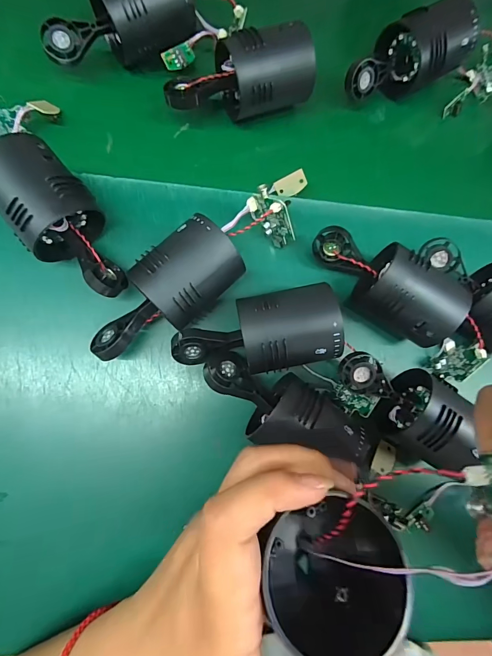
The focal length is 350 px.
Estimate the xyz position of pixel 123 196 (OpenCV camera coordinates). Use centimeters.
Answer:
(-9.8, -10.5, 27.9)

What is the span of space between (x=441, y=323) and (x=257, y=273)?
0.14 metres

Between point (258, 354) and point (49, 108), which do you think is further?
point (49, 108)

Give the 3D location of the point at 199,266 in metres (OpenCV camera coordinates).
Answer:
(-0.030, -0.040, 0.227)

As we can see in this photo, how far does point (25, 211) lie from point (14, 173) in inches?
0.95

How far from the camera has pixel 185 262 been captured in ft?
0.74

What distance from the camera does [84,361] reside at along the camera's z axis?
10.27 inches

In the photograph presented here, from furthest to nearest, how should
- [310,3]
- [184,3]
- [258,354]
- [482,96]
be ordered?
1. [310,3]
2. [482,96]
3. [184,3]
4. [258,354]

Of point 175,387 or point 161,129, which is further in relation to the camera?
point 161,129

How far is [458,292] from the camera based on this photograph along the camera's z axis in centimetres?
24.8

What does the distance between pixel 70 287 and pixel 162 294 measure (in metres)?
0.09

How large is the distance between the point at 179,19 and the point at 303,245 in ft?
0.65

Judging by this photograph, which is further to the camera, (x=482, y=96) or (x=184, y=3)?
(x=482, y=96)

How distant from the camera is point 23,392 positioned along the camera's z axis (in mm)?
258

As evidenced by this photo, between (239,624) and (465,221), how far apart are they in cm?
34.1

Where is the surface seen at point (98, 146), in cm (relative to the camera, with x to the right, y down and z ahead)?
(-12.0, -14.8, 28.6)

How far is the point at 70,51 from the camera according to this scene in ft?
0.87

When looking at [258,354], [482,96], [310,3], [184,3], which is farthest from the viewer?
[310,3]

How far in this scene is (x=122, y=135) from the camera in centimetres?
29.3

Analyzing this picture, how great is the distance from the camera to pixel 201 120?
302 millimetres

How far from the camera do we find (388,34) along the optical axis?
0.972 ft

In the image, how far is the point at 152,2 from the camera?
0.834 feet

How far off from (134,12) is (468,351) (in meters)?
0.36
